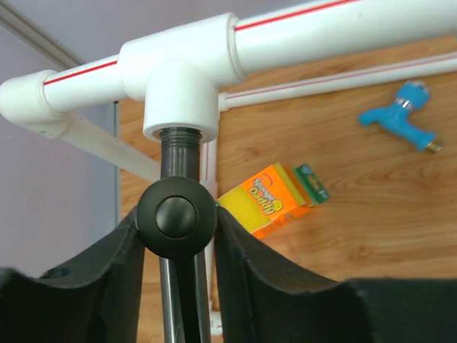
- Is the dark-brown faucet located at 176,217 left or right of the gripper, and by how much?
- Left: 0.2 cm
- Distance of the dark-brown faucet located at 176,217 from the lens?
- 11.0 cm
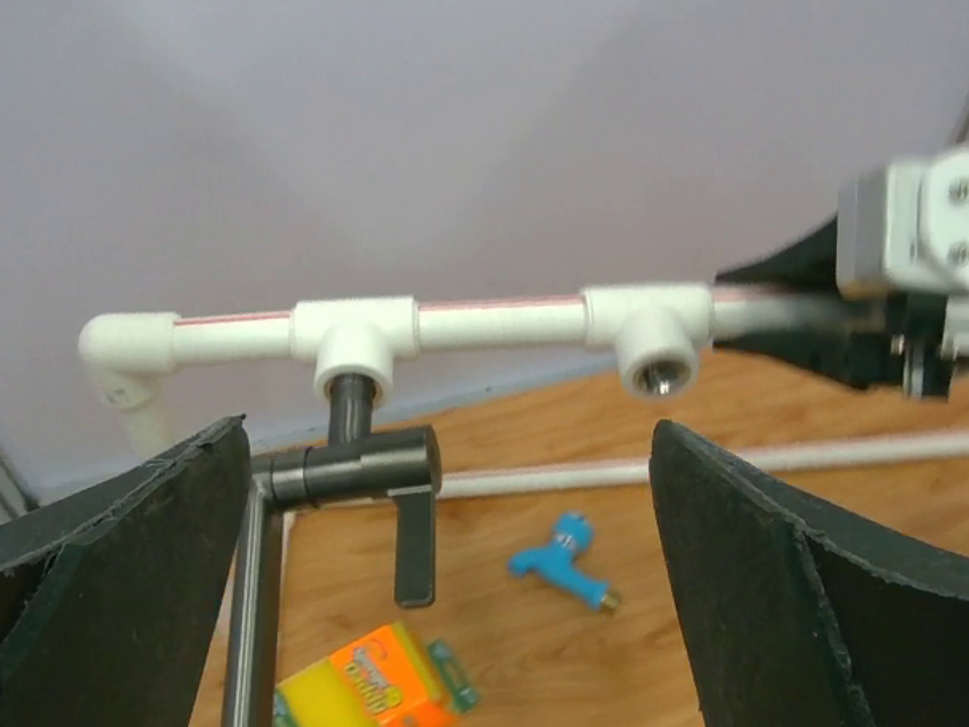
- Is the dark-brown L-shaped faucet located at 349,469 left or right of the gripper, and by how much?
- Left: 4.0 cm
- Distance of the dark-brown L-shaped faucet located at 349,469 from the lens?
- 27.1 cm
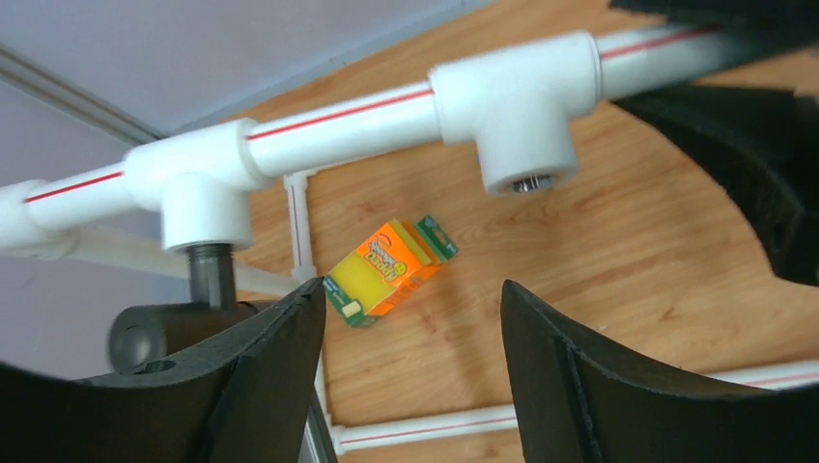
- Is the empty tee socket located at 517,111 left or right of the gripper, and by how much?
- Right: 4.0 cm
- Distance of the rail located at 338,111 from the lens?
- 17.8 cm
